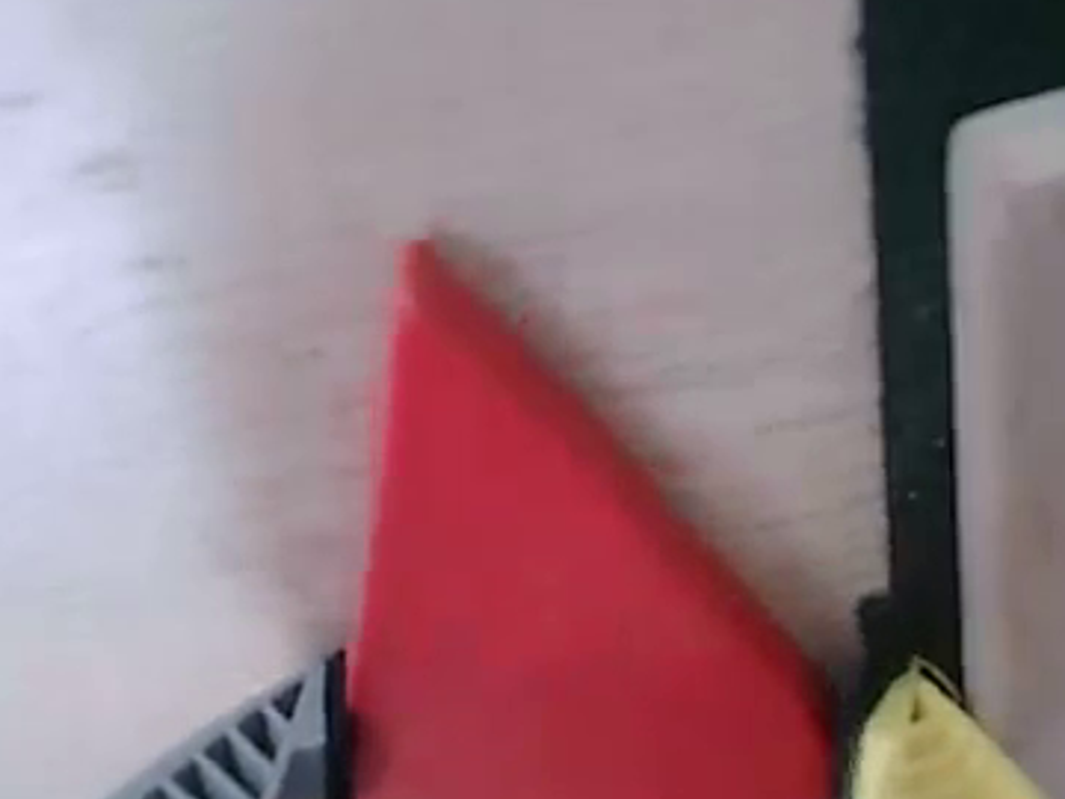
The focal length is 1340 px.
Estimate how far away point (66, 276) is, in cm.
9.1
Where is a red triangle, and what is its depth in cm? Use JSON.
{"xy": [531, 646], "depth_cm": 11.1}
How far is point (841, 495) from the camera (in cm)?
10.5
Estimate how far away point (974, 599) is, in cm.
10.8
